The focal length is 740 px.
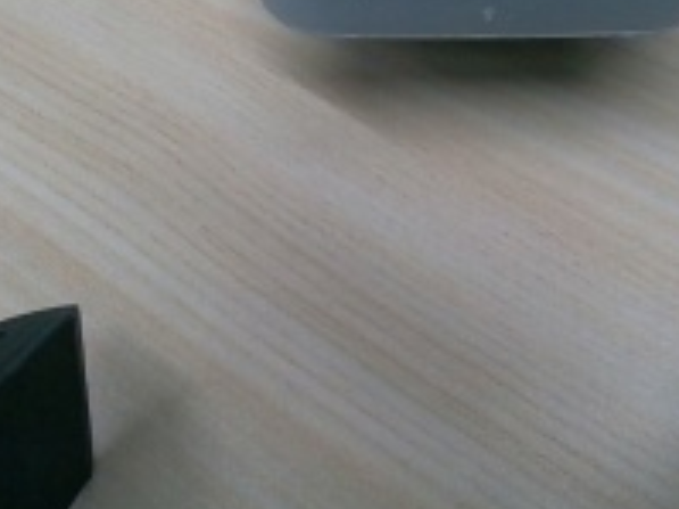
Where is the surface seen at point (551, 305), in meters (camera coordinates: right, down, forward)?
(0.031, 0.008, 0.108)

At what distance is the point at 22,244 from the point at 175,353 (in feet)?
0.103

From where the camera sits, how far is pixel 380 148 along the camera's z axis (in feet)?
0.403

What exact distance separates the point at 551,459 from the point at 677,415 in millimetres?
19

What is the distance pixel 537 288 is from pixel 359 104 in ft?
0.144

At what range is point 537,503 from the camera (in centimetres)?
9.5

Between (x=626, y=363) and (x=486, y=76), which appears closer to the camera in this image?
(x=626, y=363)

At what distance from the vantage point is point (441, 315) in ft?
0.354

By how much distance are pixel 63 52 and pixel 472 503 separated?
0.103 m

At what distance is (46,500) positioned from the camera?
0.073 metres

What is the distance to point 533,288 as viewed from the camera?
0.110 metres

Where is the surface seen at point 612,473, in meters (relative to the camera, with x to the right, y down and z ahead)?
(0.036, 0.029, 0.096)

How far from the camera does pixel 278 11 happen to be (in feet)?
0.348

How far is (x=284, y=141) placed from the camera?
12.4 cm

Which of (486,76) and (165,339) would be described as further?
(486,76)

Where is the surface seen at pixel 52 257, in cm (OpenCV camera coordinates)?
(-4.4, 0.1, 11.4)

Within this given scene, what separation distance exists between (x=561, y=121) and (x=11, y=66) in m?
0.096

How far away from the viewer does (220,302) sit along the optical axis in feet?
0.361

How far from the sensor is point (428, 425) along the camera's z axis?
0.100m

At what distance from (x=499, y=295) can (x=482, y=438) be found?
0.022m
